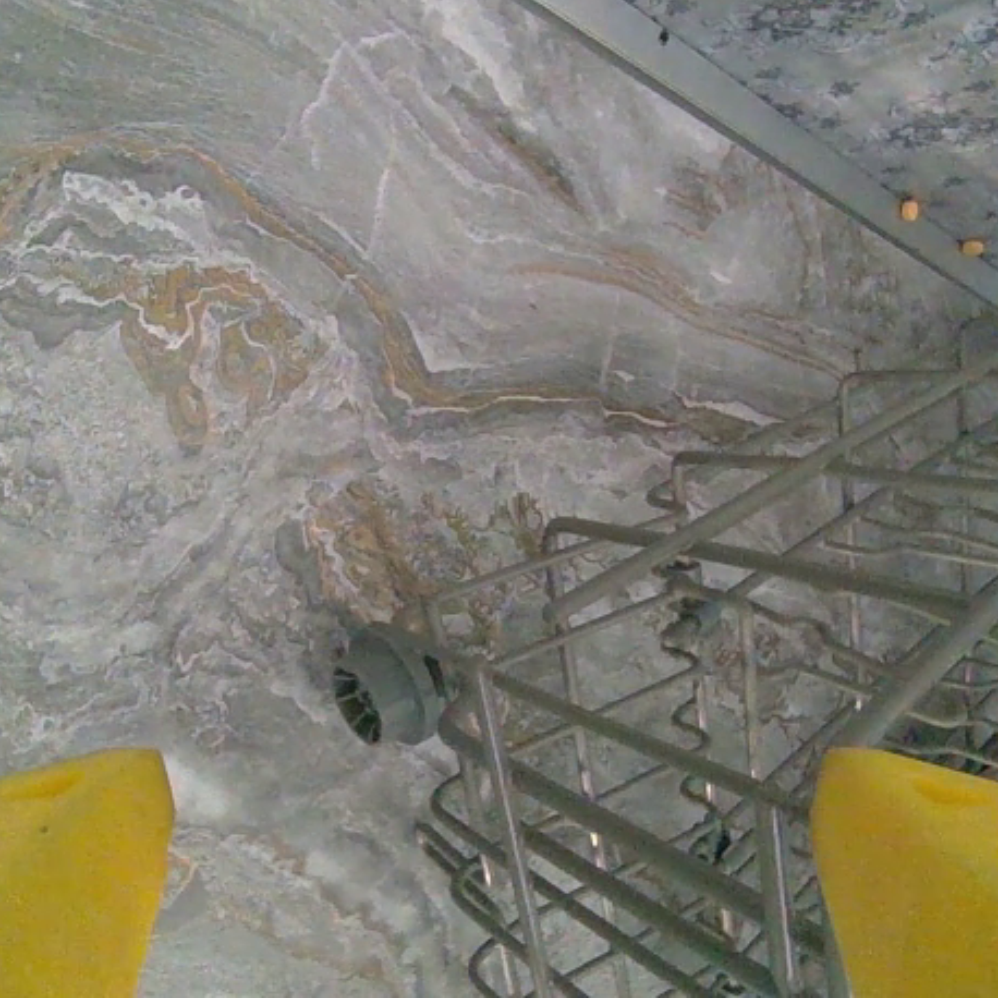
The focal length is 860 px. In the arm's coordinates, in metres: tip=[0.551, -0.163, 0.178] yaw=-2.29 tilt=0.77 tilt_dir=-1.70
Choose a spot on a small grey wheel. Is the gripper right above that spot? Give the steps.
Small grey wheel: pixel (388, 680)
Where the gripper would land: (104, 595)
Gap right in the picture ~ 0.064 m
Gap up in the picture ~ -0.026 m
Picture right, in the arm's axes = (cos(yaw), sin(yaw)) = (cos(-2.29), sin(-2.29)) = (-0.659, -0.752)
Picture up, in the arm's axes = (-sin(yaw), cos(yaw)) = (0.752, -0.659)
Move = gap right * picture right + gap up * picture up = 0.064 * (-0.659, -0.752) + (-0.026) * (0.752, -0.659) = (-0.062, -0.031) m
Target = tip + move = (0.551, -0.163) + (-0.062, -0.031) = (0.489, -0.194) m
Distance to move = sqrt((-0.062)**2 + (-0.031)**2) = 0.069 m
Lined up (within 0.02 m)? 0.069 >= 0.02, so no
